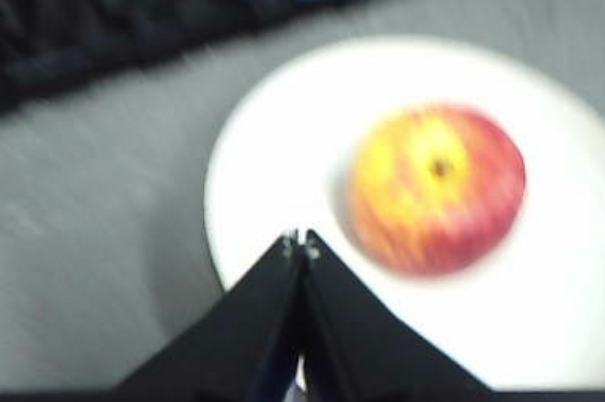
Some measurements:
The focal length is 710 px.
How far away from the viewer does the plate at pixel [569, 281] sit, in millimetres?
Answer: About 312 mm
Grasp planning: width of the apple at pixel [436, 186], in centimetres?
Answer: About 7.2 cm
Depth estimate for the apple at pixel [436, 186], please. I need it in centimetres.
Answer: About 27.6 cm
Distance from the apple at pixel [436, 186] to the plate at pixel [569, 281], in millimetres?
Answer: About 86 mm
